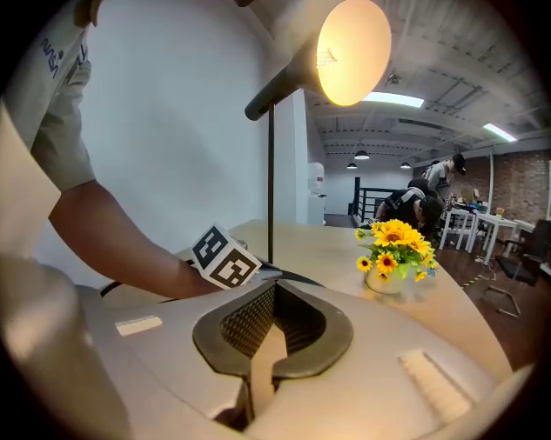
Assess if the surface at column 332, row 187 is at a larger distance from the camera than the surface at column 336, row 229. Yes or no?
Yes
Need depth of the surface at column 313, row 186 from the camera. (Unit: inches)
Around 67 inches
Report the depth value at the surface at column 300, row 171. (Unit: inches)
Around 46 inches
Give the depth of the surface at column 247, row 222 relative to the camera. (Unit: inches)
Around 35 inches
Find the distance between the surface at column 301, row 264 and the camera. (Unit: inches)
Around 16 inches
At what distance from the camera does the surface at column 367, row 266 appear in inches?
Around 10 inches
